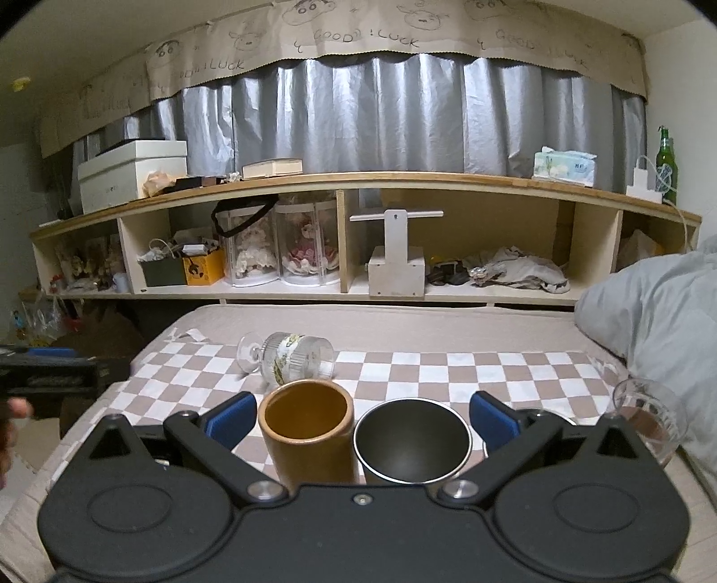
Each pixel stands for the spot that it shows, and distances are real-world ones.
Between the spot at pixel (434, 131) and the spot at pixel (472, 177), the distance is 34.8 cm.
From where the picture was taken, the spot at pixel (650, 313) is about 46.1 cm away.
Between the spot at pixel (530, 197) and the spot at pixel (314, 449), the more distant from the lens is the spot at pixel (530, 197).
In camera coordinates, the spot at pixel (262, 332) has a depth of 67.9 cm.
From the viewpoint of this photo, the spot at pixel (472, 177) is 65.2 cm away.
The distance between the lens and the spot at pixel (132, 128) is 95.3 cm.
